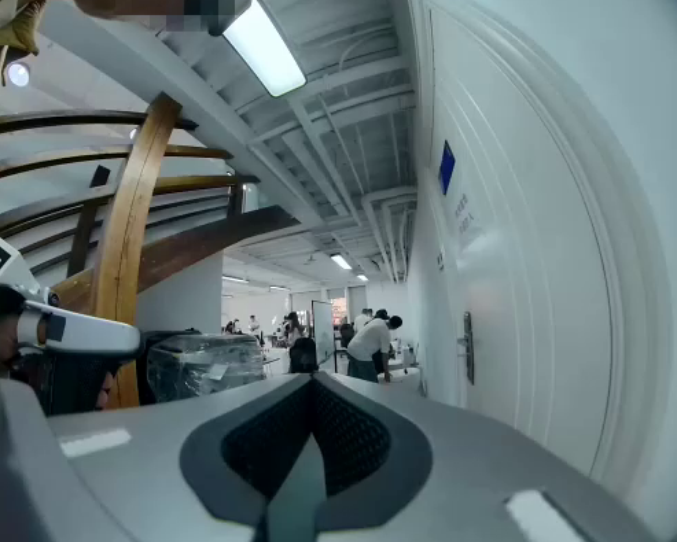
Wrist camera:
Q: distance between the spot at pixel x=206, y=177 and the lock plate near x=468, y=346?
1.66 meters
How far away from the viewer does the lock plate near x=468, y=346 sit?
0.87 meters
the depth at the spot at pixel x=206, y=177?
1.03 meters
